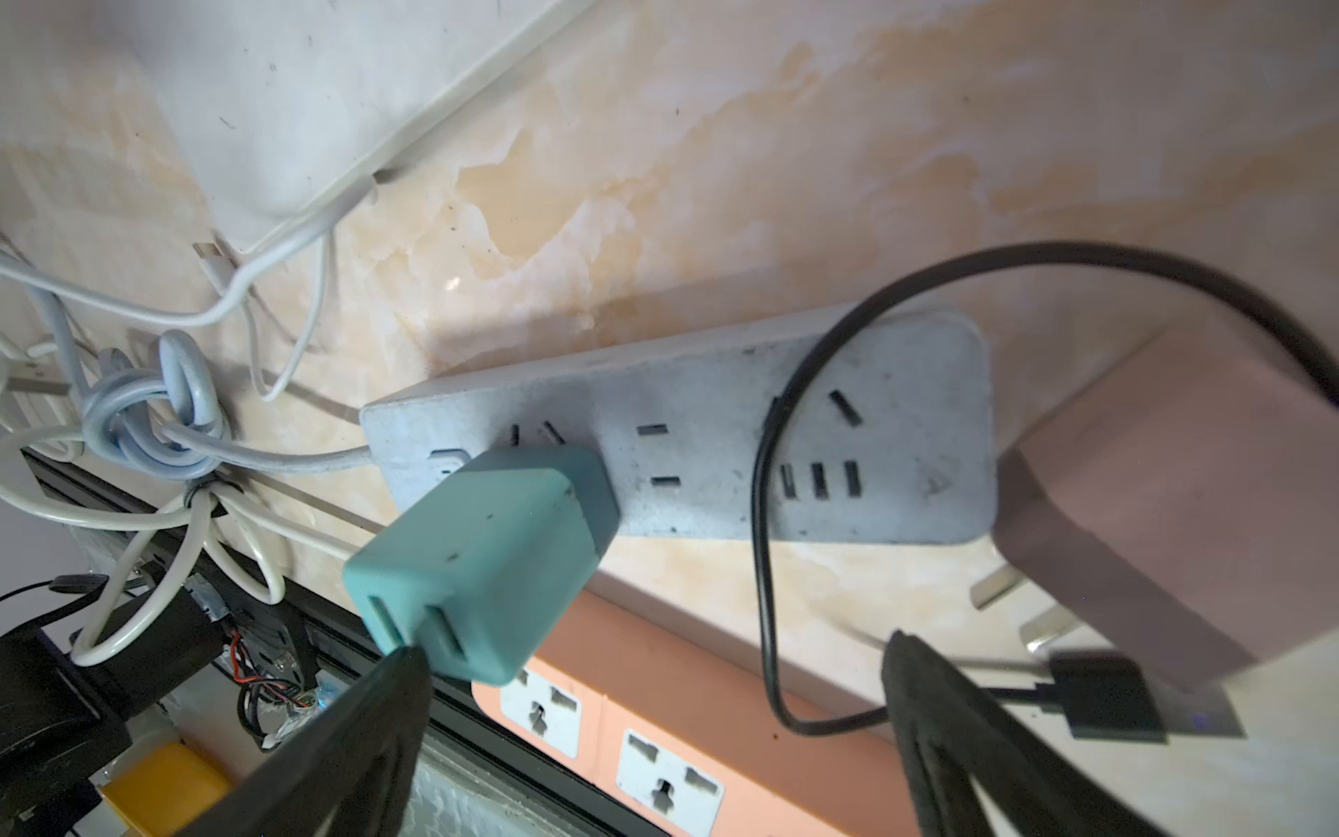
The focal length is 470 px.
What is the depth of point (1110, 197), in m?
0.09
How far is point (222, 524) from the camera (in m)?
0.31
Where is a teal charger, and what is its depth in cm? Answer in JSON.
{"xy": [471, 573], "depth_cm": 8.4}
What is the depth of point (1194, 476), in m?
0.08
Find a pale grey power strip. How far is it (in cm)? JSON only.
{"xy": [886, 457], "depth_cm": 9.2}
